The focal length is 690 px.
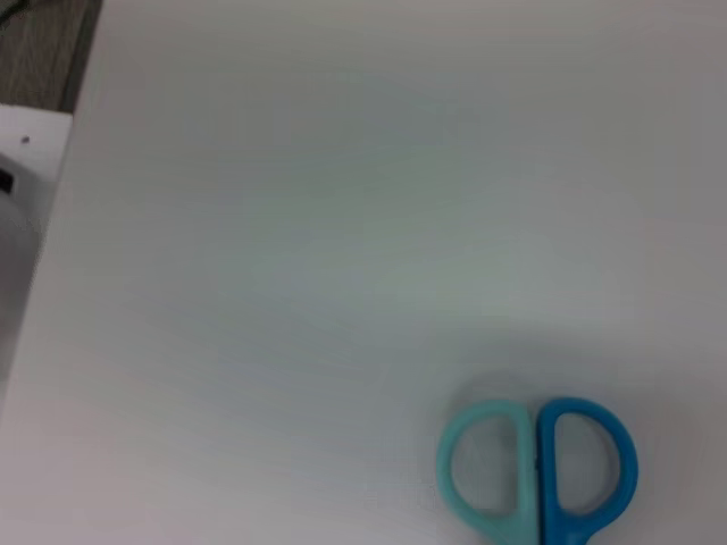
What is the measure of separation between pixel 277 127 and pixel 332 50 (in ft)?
0.097

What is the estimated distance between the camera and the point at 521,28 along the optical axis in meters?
0.210

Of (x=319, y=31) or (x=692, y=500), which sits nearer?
(x=692, y=500)

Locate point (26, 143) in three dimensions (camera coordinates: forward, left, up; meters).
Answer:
(0.775, 0.384, 0.146)

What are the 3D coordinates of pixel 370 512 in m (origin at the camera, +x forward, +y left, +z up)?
(0.190, 0.000, -0.066)

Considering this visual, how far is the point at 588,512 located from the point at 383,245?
0.092m

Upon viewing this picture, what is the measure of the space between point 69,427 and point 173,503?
37 mm

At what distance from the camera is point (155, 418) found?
0.198m

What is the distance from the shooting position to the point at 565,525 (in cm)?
18.2

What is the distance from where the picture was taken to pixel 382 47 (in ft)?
0.695

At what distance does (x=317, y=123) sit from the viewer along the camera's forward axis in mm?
209

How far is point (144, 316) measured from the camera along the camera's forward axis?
0.203m

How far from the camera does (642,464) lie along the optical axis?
188 millimetres

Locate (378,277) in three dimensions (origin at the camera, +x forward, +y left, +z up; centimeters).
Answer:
(20.0, -0.2, -0.1)

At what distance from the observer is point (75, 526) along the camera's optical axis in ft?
0.636

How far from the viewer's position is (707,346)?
19.2cm

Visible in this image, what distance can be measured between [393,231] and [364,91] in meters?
0.045

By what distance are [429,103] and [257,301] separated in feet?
0.258
